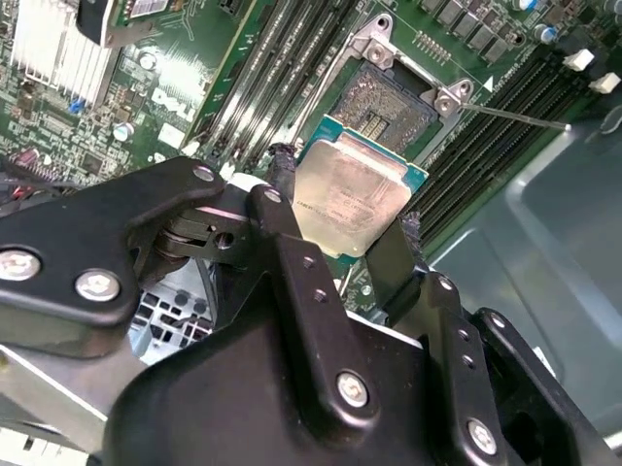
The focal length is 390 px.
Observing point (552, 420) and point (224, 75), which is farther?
point (224, 75)

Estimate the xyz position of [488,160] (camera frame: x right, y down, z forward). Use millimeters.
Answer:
(105, -41, 225)

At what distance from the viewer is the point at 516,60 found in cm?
19.7

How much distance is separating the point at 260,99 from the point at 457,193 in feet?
0.429

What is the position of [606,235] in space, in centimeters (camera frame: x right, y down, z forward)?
(13.2, 0.2, 16.9)

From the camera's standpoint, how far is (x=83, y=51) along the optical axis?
0.641 ft

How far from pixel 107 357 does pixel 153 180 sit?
4.4 cm

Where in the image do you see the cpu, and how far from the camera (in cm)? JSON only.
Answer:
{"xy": [352, 199], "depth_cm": 14.4}

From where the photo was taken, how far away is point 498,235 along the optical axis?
0.225 m

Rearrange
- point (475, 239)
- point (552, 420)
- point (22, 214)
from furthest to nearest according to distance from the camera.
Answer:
point (475, 239) > point (552, 420) > point (22, 214)

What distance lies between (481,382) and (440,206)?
0.177 m

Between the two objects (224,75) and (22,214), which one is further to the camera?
(224,75)

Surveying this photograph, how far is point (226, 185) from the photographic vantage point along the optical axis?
4.52 inches

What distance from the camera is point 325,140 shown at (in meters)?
0.134

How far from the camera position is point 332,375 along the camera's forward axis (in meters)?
0.062

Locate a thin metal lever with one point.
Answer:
(516,116)

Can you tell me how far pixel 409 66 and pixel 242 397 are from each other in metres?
0.187

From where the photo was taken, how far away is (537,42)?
0.628ft

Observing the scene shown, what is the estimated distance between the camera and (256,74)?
0.203 meters
